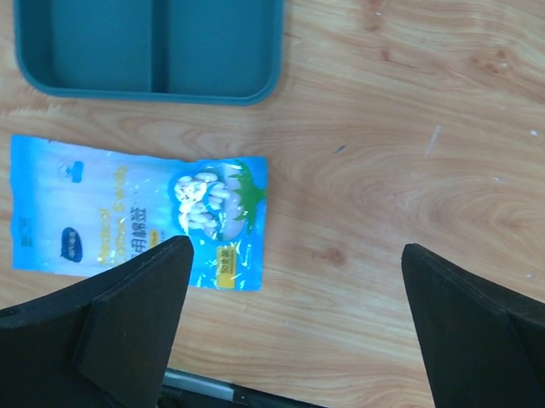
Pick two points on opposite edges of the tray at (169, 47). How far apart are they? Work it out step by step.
True span ≈ 15.6 cm
Edges: (16, 49), (282, 49)
Apparent span = 282 - 16 = 266 px
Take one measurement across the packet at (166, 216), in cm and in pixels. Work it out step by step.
True span ≈ 17.1 cm
Edges: (13, 202), (264, 225)
Apparent span = sqrt((264 - 13)^2 + (225 - 202)^2) = 252 px
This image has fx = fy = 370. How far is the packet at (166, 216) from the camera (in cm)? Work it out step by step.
Depth = focal length * true span / apparent span = 370 * 17.1 / 252 = 25.1 cm
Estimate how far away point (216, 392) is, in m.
0.28
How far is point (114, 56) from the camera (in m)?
0.24
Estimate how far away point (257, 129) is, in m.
0.25
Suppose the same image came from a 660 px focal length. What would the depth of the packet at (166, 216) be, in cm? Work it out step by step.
Depth = focal length * true span / apparent span = 660 * 17.1 / 252 = 44.8 cm
